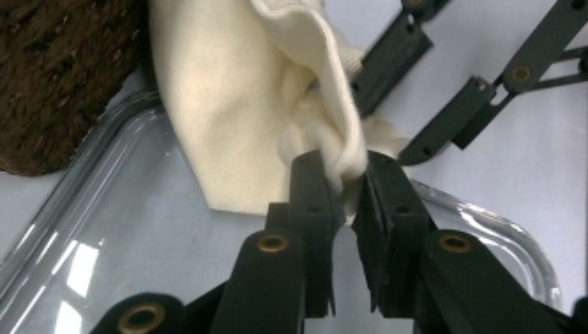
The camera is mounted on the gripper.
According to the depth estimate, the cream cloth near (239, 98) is 11 centimetres from the camera.
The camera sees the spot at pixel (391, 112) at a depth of 19 centimetres.
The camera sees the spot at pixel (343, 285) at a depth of 15 centimetres.
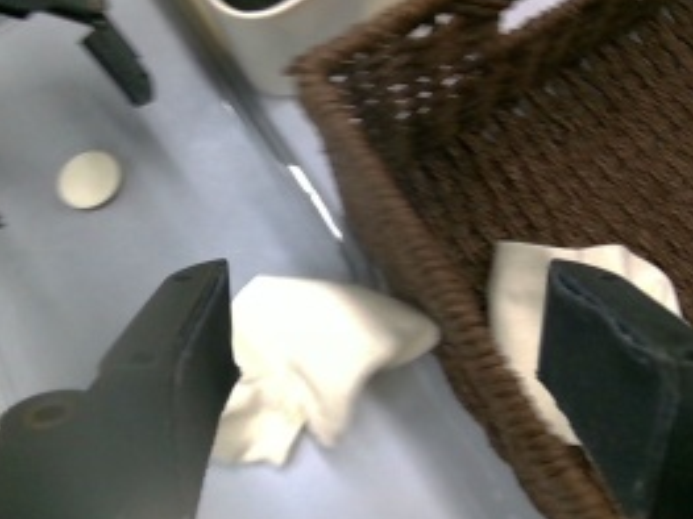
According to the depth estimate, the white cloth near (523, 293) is 26 centimetres from the camera.
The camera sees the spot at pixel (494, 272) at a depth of 28 centimetres.
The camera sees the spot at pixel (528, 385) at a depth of 25 centimetres.
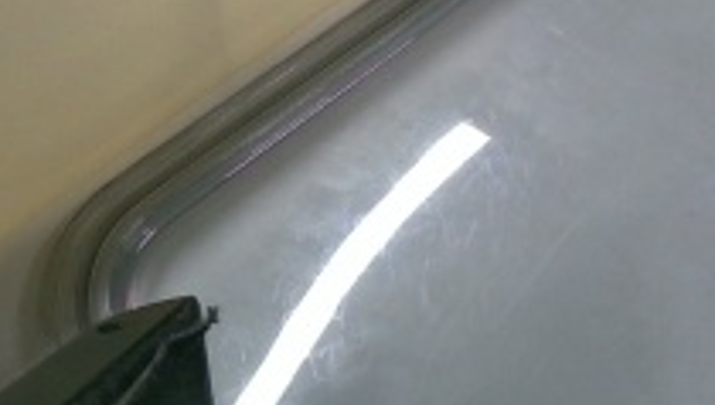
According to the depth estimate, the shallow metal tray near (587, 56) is 17 centimetres from the camera.
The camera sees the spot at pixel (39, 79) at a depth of 12 centimetres.
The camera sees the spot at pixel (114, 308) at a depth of 14 centimetres.
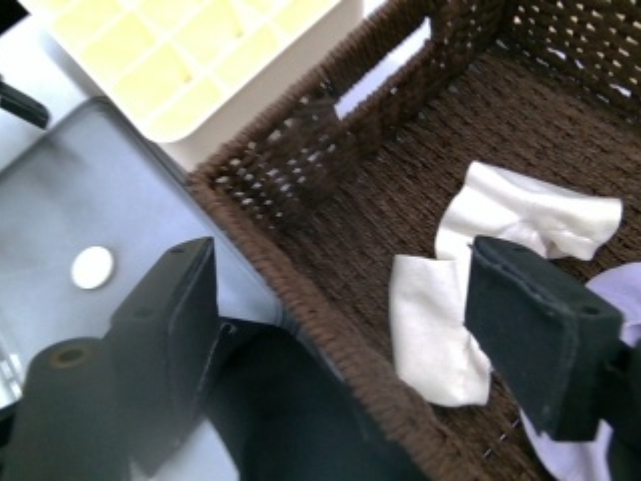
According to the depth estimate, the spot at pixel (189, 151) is 30 centimetres from the camera.
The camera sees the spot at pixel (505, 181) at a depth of 26 centimetres.
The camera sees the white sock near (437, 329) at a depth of 26 centimetres.
